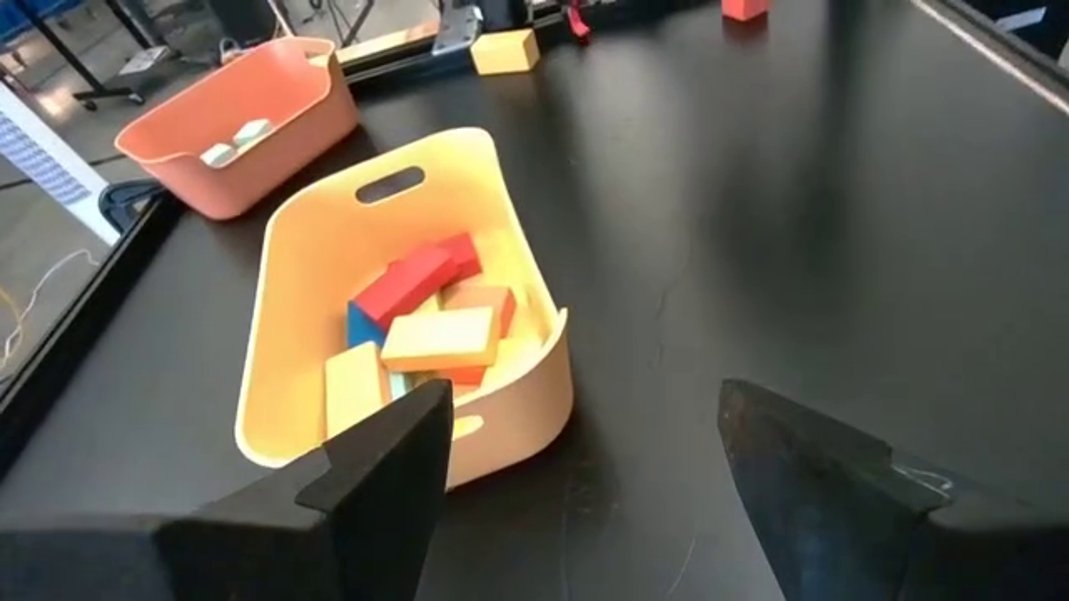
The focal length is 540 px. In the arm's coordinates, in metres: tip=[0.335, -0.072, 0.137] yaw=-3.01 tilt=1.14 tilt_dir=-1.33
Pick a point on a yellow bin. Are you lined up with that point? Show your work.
Yellow bin: at (401, 336)
Where the gripper would land if lowered straight down: below the picture
Offset right in the picture ≈ -0.114 m
Offset up in the picture ≈ 0.132 m
Picture right, in the arm's axes = (cos(yaw), sin(yaw)) = (cos(-3.01), sin(-3.01)) = (-0.991, -0.131)
Picture up, in the arm's axes = (-sin(yaw), cos(yaw)) = (0.131, -0.991)
Move = offset right × picture right + offset up × picture up = -0.114 × (-0.991, -0.131) + 0.132 × (0.131, -0.991) = (0.130, -0.116) m
New position = tip + move = (0.335, -0.072) + (0.130, -0.116) = (0.465, -0.188) m
Distance to move = √(0.130² + (-0.116)²) = 0.174 m
Lined up (within 0.02 m)? 0.174 ≥ 0.02, so no
